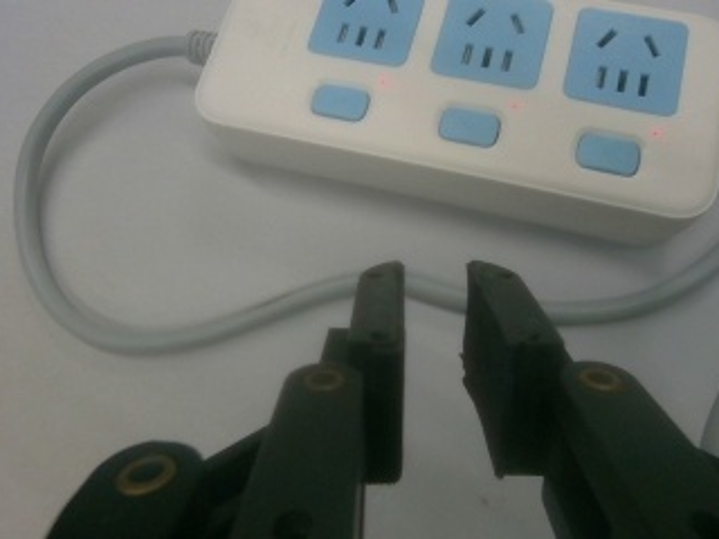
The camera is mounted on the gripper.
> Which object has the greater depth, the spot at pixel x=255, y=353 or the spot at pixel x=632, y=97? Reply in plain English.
The spot at pixel x=255, y=353, it's more distant.
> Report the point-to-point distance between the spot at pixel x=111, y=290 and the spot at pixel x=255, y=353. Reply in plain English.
About 6.0 centimetres, straight-line.
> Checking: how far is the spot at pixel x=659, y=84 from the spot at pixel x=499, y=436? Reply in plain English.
My estimate is 12.7 centimetres.
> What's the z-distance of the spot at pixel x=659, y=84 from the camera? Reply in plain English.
The depth is 14.2 centimetres.
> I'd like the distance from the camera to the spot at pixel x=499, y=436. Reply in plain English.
7.5 centimetres, roughly.
